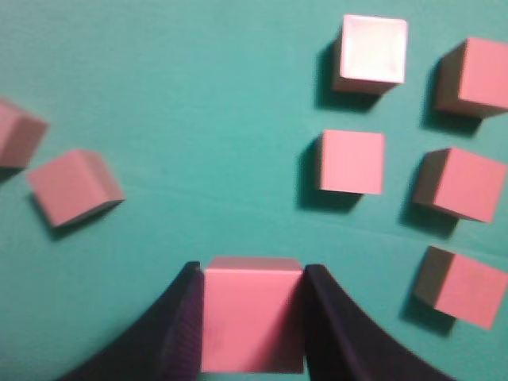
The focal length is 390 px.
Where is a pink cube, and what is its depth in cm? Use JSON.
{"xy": [75, 186], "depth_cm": 20.7}
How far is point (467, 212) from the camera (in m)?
0.205
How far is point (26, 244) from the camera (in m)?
0.232
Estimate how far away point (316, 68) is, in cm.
23.4
